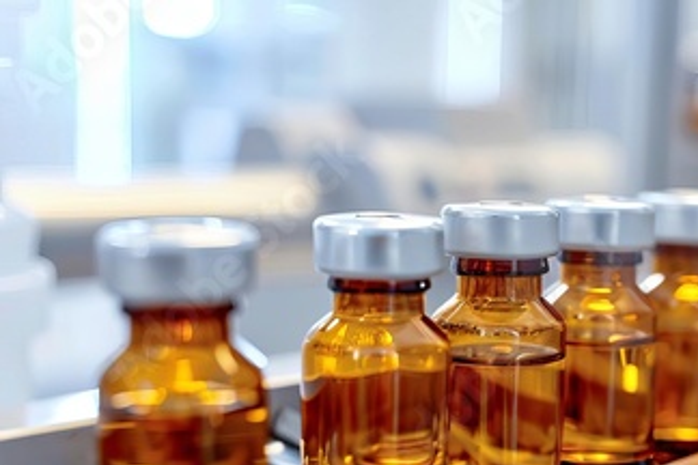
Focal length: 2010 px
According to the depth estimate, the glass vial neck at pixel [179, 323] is 0.262 meters from the camera.
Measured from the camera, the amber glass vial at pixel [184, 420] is 0.261 meters away.
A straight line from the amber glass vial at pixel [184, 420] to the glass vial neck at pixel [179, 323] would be 0.013 meters long.
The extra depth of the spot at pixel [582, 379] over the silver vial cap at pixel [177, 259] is 0.083 meters.
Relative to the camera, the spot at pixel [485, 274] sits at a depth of 0.311 meters.
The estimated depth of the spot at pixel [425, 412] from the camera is 0.294 meters.
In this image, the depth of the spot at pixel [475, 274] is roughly 0.312 meters.
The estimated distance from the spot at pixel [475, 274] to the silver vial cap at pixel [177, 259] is 0.069 meters.
